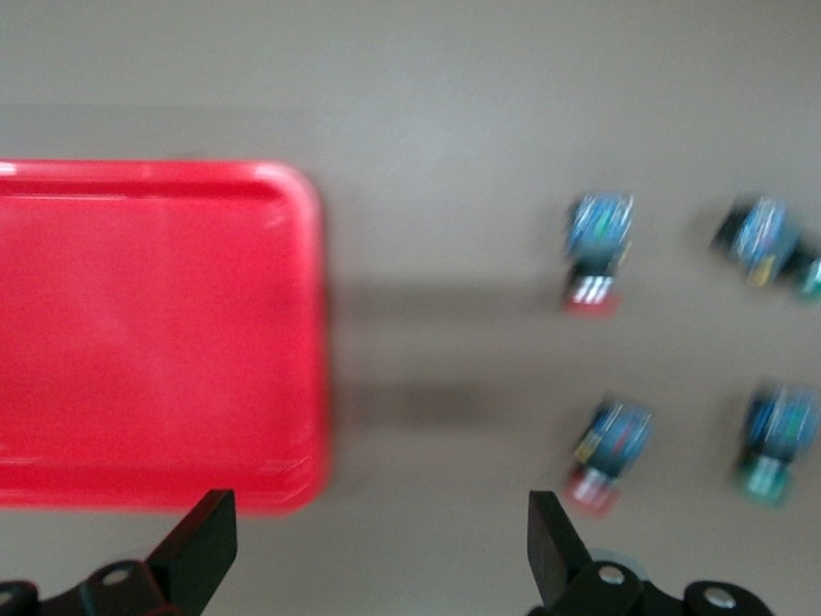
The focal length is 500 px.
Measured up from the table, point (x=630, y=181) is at 0 mm.
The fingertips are 222 mm off the table.
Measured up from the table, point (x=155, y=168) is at 18 mm.
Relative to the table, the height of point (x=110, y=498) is 22 mm.
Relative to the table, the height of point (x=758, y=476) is 17 mm.
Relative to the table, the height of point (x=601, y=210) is 17 mm.
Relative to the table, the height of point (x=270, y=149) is 0 mm.
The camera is 370 mm above the table.
